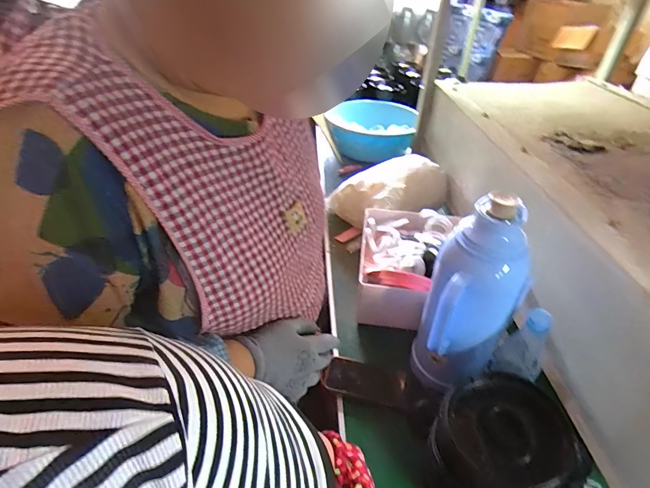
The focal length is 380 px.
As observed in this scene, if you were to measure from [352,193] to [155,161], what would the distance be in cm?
78.0

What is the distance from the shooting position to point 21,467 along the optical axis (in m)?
0.131

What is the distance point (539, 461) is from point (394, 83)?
1.607 m

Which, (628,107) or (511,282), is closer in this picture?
(511,282)

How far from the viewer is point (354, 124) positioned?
1.563 metres

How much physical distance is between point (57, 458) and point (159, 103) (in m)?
0.292

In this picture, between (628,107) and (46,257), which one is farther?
(628,107)

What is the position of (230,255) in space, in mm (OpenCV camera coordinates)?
(-98, 12, 396)

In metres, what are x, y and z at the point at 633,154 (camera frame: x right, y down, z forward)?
(0.638, -0.185, 0.787)

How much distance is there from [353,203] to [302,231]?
0.580 metres

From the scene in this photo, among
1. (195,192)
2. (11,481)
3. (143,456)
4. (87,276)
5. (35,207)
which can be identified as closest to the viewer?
(11,481)

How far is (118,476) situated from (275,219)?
323 millimetres

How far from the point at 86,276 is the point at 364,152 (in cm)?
120.9

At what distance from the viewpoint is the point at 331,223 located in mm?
1081

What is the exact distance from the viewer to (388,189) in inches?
39.92

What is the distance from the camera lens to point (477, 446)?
1.549 ft

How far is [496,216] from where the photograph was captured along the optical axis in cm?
52.2

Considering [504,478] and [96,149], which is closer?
[96,149]

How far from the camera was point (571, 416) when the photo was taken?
1.959ft

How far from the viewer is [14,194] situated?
0.911 ft

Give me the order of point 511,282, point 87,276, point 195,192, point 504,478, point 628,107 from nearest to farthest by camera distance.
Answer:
point 87,276, point 195,192, point 504,478, point 511,282, point 628,107

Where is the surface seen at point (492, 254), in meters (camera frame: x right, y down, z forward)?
(0.237, 0.016, 0.539)

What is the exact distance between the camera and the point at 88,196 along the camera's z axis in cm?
29.9
